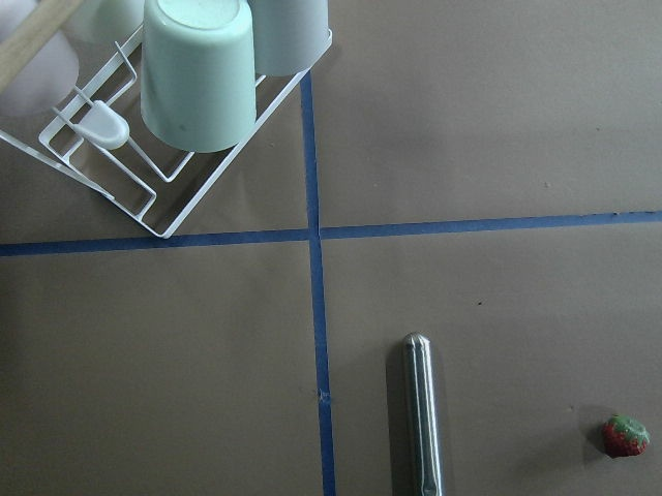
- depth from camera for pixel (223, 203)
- About 0.404m
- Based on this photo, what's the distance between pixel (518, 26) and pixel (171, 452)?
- About 0.472m
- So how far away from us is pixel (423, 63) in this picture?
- About 0.426m
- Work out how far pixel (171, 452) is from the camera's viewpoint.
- About 0.381m
